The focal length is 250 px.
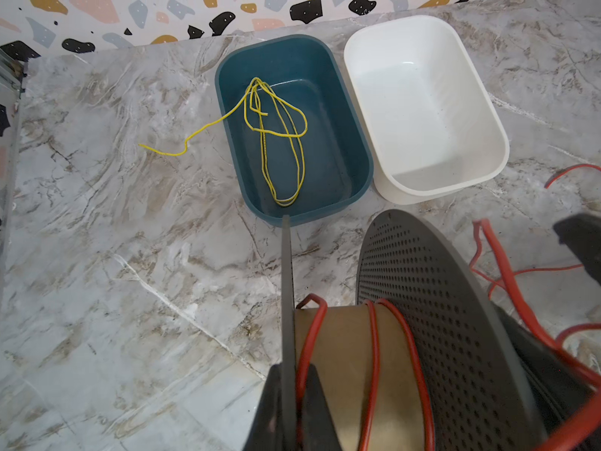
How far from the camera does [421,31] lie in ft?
1.255

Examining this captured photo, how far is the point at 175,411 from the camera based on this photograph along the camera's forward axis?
11.64 inches

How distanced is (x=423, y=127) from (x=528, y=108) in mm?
171

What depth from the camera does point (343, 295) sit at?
33.3 cm

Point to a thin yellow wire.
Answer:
(280, 132)

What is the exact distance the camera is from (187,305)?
0.328 m

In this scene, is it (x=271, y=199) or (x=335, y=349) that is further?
(x=271, y=199)

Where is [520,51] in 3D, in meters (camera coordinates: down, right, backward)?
(-0.270, 0.364, -0.441)

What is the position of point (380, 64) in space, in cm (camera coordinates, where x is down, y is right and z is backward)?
(-23.7, 12.6, -41.4)

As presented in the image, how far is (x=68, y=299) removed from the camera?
0.330 metres

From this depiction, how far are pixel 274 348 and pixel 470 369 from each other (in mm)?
267

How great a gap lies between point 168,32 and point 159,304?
43.0 centimetres

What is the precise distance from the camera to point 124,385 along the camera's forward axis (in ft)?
0.994

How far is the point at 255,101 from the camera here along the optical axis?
15.76 inches

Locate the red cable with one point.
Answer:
(375, 351)

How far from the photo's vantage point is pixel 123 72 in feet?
1.401

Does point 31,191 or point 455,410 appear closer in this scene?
point 455,410

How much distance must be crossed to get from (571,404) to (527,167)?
43.2 cm

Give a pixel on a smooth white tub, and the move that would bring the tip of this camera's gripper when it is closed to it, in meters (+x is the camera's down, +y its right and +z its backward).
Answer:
(502, 141), offset (-0.152, 0.251, -0.229)

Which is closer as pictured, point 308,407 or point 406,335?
point 308,407
